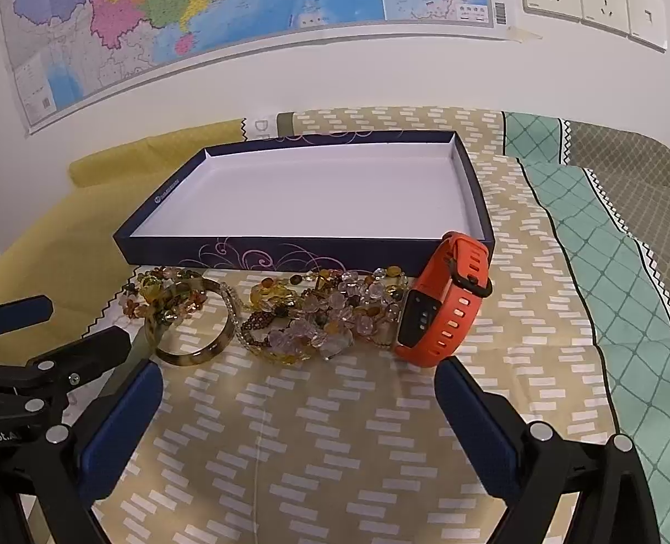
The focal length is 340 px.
Find the patterned bedspread. Give the pixel, then the depth in millimeters. Answer in JSON.
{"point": [350, 462], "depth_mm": 134}
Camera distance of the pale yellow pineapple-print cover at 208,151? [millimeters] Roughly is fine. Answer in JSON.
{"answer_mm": null}
